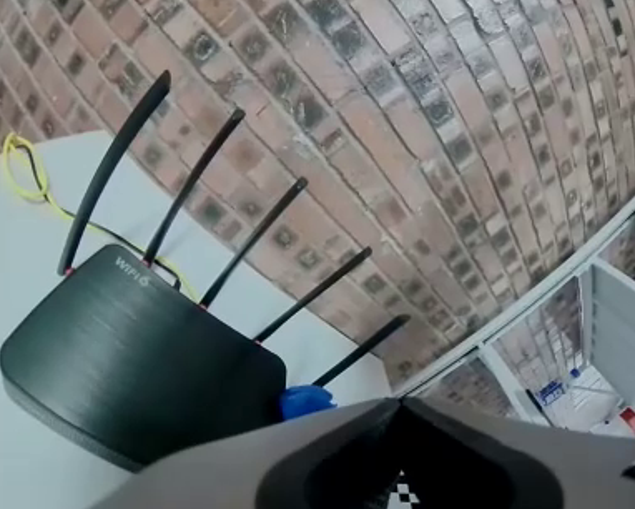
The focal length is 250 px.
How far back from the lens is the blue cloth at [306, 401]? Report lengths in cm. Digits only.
28.1
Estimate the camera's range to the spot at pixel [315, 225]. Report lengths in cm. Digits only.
49.6
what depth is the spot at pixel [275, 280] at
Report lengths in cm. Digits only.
54.9
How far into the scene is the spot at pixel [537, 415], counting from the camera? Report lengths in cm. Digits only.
35.6
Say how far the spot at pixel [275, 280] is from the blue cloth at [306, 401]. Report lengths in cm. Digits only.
30.2
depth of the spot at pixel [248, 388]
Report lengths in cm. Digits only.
27.0
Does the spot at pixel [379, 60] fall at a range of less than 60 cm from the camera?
yes
